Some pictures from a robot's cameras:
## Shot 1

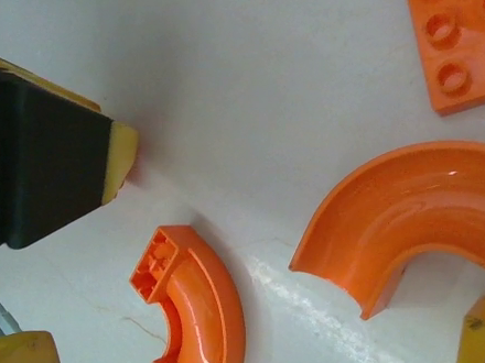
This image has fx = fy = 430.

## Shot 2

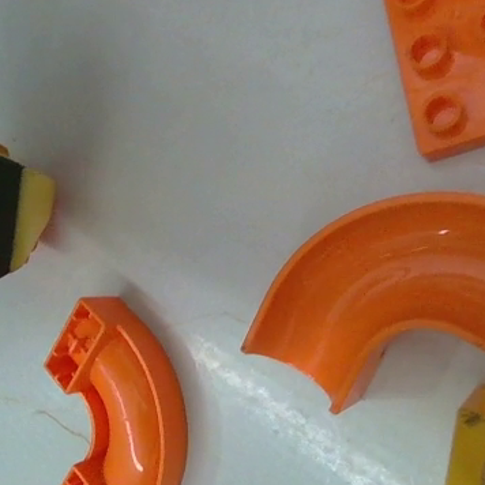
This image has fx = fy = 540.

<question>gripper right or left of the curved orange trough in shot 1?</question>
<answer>left</answer>
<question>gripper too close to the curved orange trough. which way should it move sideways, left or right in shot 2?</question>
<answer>left</answer>
